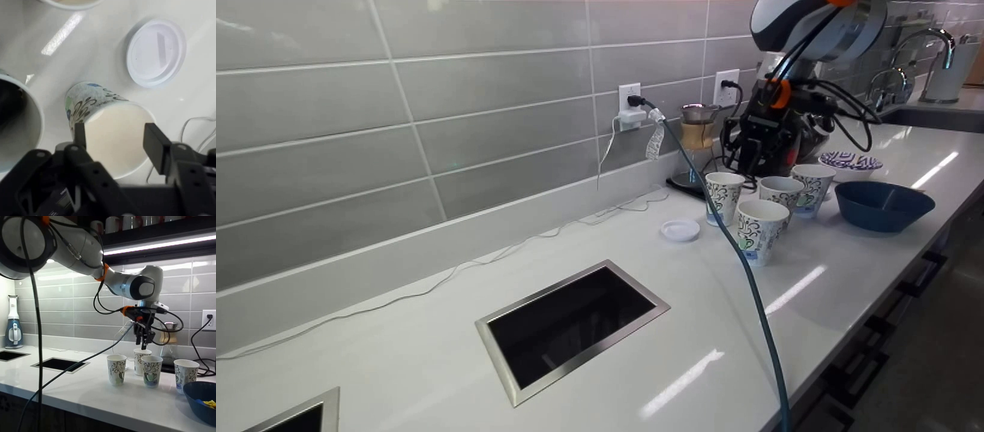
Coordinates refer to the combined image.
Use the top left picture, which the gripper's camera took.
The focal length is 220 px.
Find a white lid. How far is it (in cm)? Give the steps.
Location: (155, 53)
Endpoints: (138, 84), (172, 21)
Size in pixels = √((172 − 138)² + (84 − 21)²) = 72 px
Physical size ≈ 9.6 cm
Distance = focal length × physical size ÷ size in pixels = 220 × 9.6 ÷ 72 = 29.3 cm
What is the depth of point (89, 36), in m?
0.281
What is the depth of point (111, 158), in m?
0.240
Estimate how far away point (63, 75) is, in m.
0.291
